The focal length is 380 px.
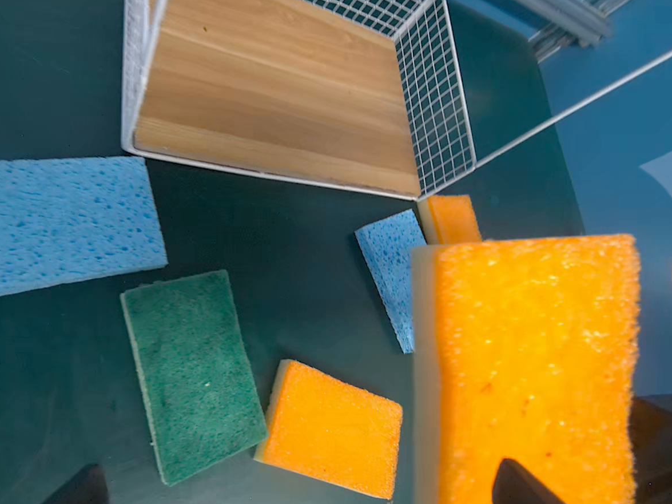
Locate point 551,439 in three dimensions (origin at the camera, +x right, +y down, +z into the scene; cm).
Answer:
(6.6, 5.4, 12.8)

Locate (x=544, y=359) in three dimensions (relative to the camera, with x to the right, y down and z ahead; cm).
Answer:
(6.3, 3.0, 12.5)

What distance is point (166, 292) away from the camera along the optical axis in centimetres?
23.9

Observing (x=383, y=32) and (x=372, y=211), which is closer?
(x=372, y=211)

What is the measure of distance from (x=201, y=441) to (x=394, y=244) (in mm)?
231

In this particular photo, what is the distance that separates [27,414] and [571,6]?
75.2 centimetres

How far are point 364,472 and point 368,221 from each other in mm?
201

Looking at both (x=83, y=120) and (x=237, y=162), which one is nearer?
(x=83, y=120)

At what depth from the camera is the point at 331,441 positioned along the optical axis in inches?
11.32

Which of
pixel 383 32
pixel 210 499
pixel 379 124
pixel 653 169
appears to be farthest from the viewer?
pixel 653 169

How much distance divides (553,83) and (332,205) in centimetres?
53.8

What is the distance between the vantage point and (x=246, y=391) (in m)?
0.256

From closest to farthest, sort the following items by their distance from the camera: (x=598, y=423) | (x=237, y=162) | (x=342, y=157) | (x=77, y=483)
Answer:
(x=77, y=483) → (x=598, y=423) → (x=237, y=162) → (x=342, y=157)

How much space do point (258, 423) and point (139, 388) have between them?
0.263ft

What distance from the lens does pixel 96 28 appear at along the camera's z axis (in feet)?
0.879

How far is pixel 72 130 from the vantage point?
0.244m

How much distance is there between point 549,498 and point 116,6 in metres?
0.369

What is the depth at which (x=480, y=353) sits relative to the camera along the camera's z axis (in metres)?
0.117

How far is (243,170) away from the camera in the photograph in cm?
31.1

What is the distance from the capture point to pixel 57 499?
0.075m

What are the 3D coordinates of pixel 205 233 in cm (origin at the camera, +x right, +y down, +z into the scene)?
(-10.0, -1.3, 28.3)

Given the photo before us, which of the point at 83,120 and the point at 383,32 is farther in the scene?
the point at 383,32

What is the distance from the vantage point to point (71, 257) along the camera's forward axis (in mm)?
219
